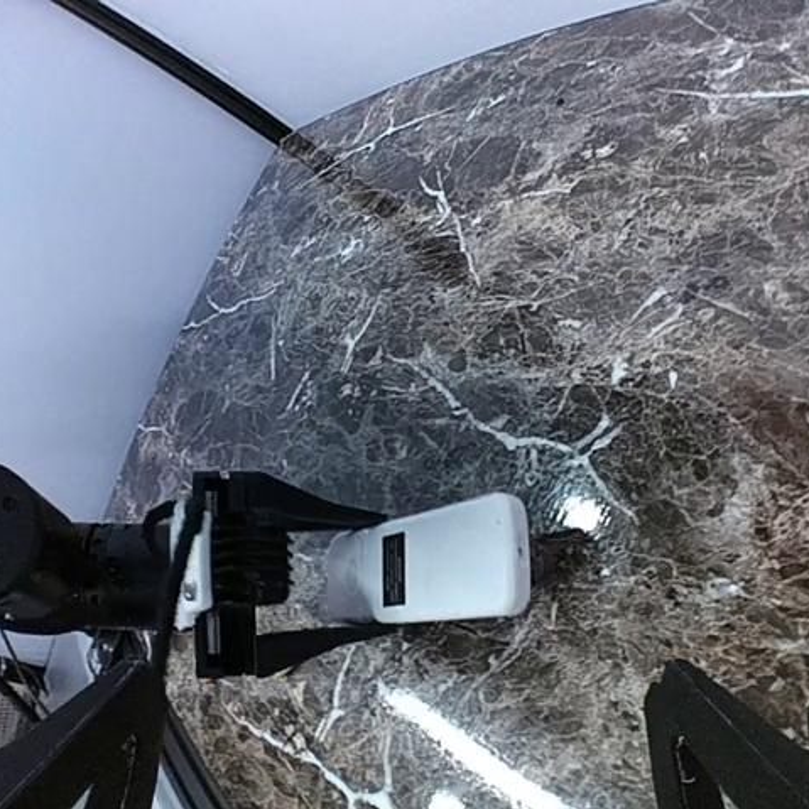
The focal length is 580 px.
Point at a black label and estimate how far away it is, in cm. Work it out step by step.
Pixel: (394, 564)
Opposite edges: (393, 534), (393, 605)
Span in pixels = 605 - 534 = 71 px
Actual span: about 3.6 cm
Depth = focal length * actual span / span in pixels = 580 * 3.6 / 71 = 29.4 cm
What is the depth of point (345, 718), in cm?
31.5
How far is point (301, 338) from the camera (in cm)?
53.0
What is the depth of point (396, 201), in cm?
50.4
